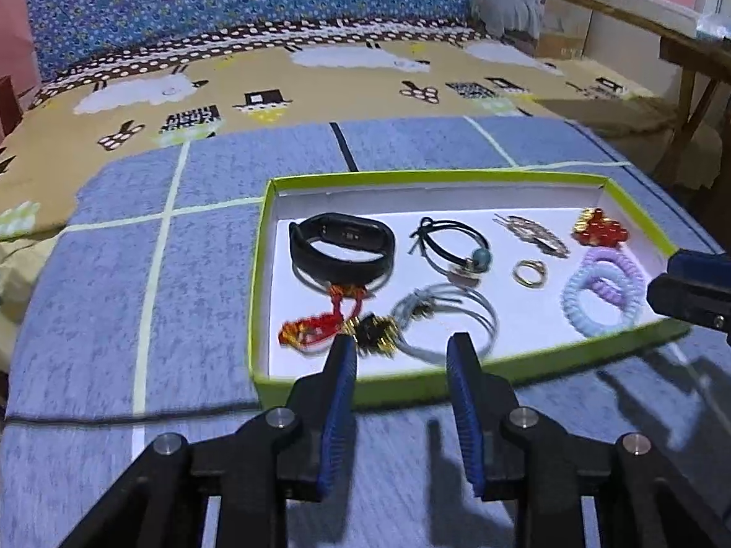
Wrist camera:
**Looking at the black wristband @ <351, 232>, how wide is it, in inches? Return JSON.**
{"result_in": 2.4}

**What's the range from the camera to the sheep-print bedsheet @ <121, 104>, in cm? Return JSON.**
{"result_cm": 60.1}

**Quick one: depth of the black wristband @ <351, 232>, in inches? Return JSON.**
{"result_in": 9.3}

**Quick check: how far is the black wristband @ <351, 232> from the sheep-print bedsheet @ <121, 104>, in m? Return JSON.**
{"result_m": 0.723}

